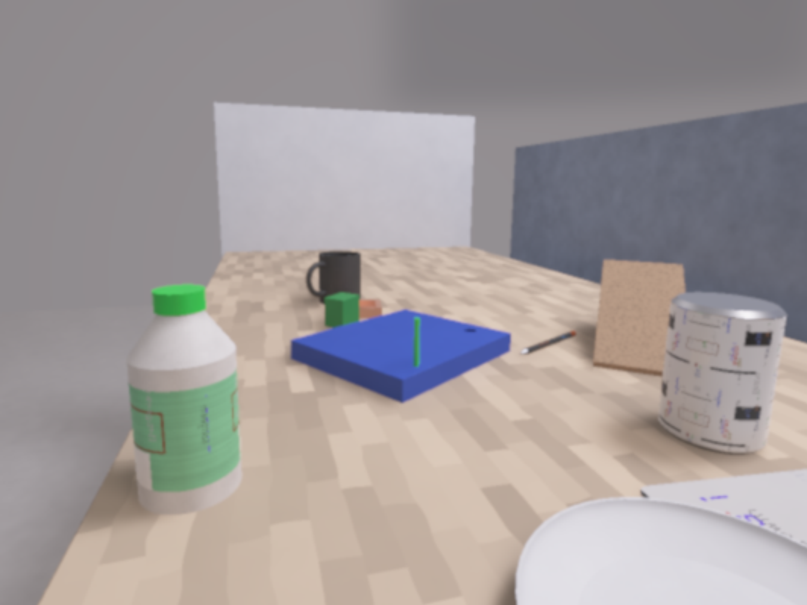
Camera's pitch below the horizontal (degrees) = 13
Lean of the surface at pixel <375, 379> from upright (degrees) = 1
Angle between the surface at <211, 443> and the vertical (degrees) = 0
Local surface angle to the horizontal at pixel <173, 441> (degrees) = 90
